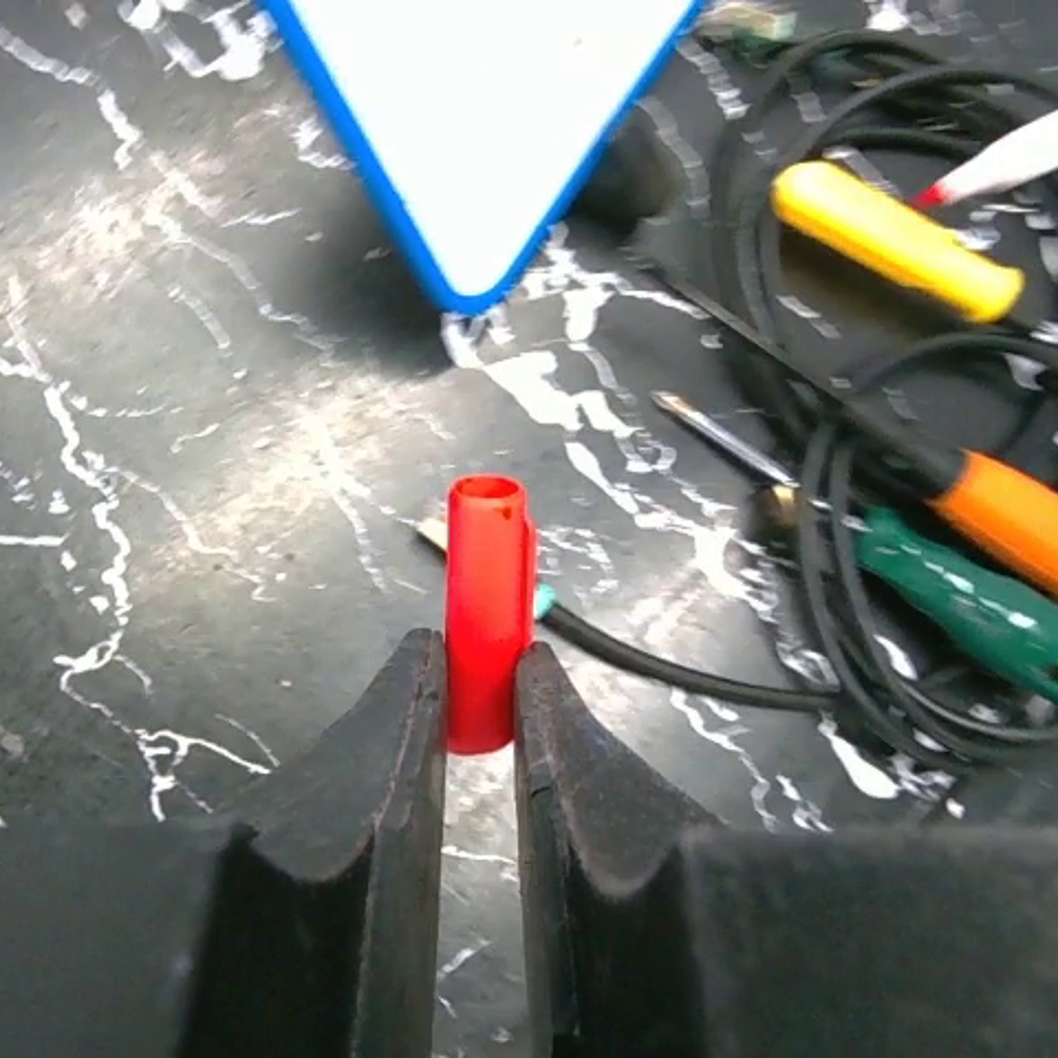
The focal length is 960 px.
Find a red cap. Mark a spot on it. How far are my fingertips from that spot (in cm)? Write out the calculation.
Where the fingertips would meet: at (478, 652), depth ≈ 14.9 cm
Red cap: at (488, 523), depth ≈ 13.4 cm
Forward = object depth - fingertip depth = 13.4 - 14.9 = -1.5 cm
Right of the fingertips ≈ 0.2 cm
Down from the fingertips ≈ -2.0 cm
Total distance = √(forward² + right² + down²) = √((-1.5)² + 0.2² + (-2.0)²) = 2.5 cm
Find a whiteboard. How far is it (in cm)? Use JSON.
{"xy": [474, 89], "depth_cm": 22.7}
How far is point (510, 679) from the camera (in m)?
0.14
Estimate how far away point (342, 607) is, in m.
0.27
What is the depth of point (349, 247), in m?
0.28
